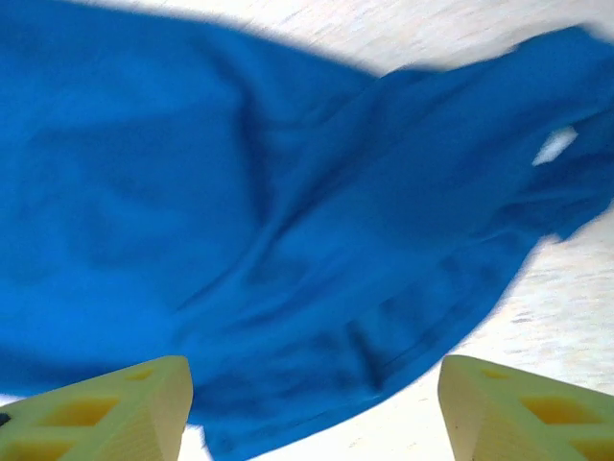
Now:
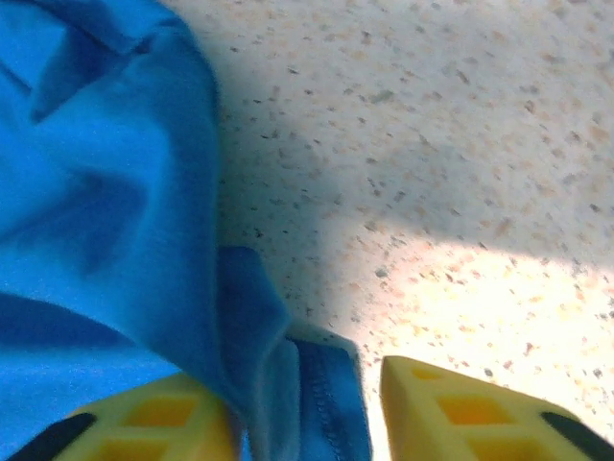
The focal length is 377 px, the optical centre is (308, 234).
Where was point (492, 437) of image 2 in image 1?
on the gripper
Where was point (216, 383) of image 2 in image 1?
on the gripper
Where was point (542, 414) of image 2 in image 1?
on the gripper
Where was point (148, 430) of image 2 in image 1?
on the gripper
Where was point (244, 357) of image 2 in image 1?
on the gripper
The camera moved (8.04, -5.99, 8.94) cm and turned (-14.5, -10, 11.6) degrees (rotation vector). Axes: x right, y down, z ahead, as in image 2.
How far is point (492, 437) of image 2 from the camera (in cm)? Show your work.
Match in image 1: it moves with the camera, so can't triangulate
Depth ≈ 5.8 cm
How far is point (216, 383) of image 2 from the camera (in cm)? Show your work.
Match in image 1: it moves with the camera, so can't triangulate
Depth ≈ 7.5 cm
